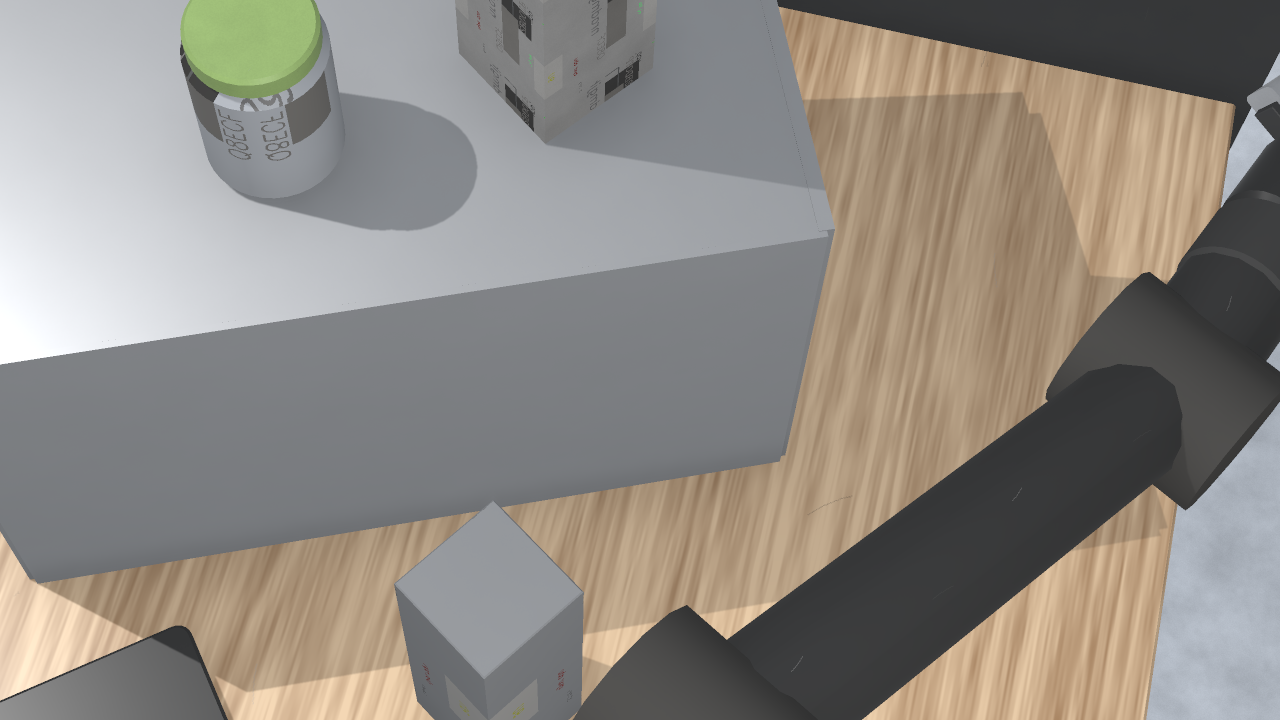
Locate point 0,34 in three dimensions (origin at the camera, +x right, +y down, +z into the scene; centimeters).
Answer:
(-33.2, -16.9, 119.2)

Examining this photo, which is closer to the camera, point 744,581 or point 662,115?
point 662,115

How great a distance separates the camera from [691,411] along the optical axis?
132.2 centimetres

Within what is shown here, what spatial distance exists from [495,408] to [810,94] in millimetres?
387

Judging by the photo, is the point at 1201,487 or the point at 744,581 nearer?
the point at 1201,487

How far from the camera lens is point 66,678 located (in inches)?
52.48

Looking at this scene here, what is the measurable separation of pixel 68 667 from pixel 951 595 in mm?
597

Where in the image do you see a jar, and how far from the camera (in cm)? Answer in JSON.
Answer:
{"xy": [263, 92], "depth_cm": 106.5}

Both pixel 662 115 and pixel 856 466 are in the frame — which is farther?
pixel 856 466

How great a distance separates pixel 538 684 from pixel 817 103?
48.8 centimetres

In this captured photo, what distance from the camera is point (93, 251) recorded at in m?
1.139

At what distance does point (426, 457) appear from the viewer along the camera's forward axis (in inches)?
51.56

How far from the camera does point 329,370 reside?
118.5 cm

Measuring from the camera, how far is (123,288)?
3.710 feet

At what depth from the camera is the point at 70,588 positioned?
4.492ft

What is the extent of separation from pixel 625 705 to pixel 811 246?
1.082 feet

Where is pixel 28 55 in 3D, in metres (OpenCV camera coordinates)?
(-0.316, -0.157, 1.187)

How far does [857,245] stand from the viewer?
4.870ft
